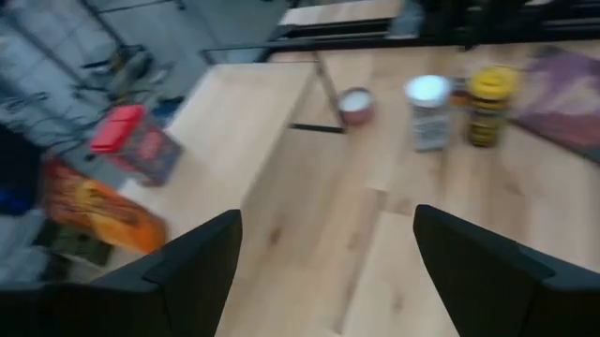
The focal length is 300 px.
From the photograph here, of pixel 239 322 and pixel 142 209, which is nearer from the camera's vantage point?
pixel 142 209

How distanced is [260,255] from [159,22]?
137.39 inches

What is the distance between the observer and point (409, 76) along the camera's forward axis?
542mm

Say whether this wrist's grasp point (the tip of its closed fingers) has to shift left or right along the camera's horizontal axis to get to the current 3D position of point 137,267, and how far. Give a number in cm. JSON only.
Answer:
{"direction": "left", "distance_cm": 4.6}

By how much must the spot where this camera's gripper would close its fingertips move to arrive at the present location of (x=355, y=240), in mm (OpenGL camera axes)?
(61, -73, -296)

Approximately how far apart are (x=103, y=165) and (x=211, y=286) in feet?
7.706

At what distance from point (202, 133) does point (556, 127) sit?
18.29 inches

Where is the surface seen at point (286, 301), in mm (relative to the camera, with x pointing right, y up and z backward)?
(-21, -168, -390)

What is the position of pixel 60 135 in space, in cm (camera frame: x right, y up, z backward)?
(-186.1, 27.8, -230.8)

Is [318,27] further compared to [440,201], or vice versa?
[318,27]

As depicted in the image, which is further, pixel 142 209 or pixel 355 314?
pixel 355 314

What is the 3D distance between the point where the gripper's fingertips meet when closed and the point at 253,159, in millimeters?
247

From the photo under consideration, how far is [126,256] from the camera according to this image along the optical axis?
329 mm

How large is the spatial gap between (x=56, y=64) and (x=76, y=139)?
75.1cm

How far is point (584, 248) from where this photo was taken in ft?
1.043

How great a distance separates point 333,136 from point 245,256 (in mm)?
244

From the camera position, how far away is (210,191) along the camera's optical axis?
0.341 meters

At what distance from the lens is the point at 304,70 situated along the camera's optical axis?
40.7 cm

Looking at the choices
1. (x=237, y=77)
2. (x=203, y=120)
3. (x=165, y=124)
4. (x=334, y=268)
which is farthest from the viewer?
(x=165, y=124)

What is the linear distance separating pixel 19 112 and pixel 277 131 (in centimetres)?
264.7

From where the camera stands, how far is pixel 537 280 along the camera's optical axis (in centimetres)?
5.9

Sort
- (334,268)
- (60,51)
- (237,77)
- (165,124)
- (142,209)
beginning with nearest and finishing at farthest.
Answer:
1. (142,209)
2. (334,268)
3. (237,77)
4. (165,124)
5. (60,51)

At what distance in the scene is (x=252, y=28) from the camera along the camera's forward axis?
7.882 ft

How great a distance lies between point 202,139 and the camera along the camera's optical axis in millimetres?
399

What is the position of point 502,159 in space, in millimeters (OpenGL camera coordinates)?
(266, 16, -400)

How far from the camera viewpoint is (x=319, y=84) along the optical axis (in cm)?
61.2

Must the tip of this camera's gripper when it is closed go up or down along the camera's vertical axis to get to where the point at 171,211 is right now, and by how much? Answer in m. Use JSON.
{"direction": "down", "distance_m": 0.026}
